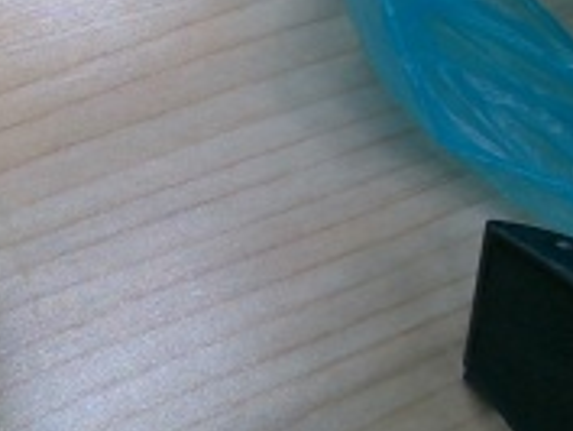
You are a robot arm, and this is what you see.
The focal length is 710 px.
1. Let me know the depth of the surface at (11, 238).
About 108 millimetres from the camera.
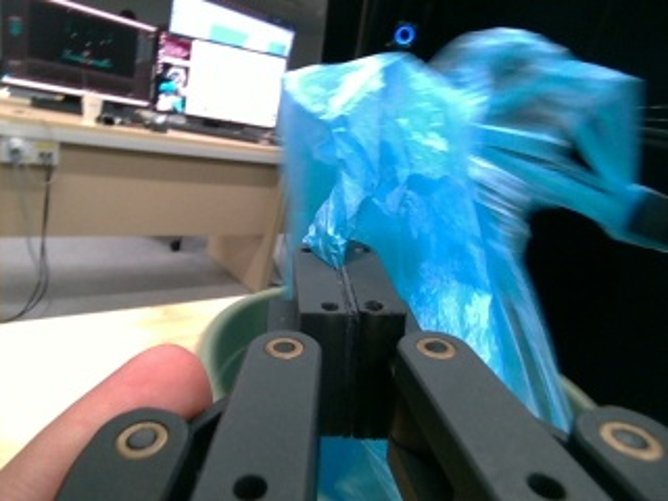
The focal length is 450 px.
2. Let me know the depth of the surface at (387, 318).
About 81 millimetres from the camera.
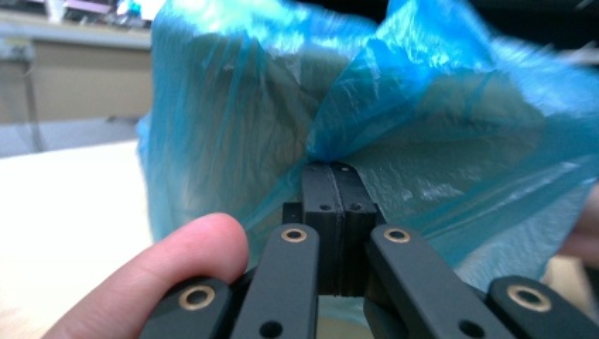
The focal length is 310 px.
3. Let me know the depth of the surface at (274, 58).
About 107 millimetres from the camera.
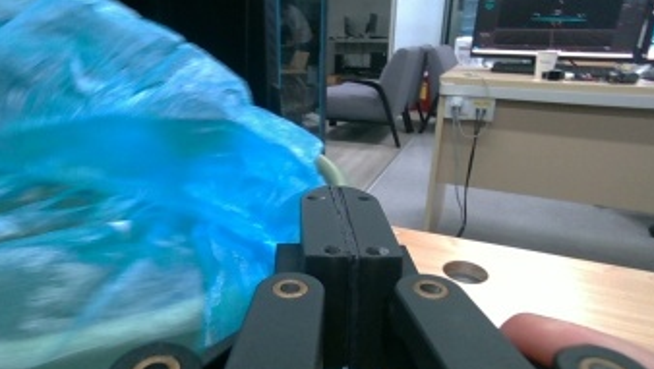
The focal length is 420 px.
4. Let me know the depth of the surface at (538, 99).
About 1482 millimetres from the camera.
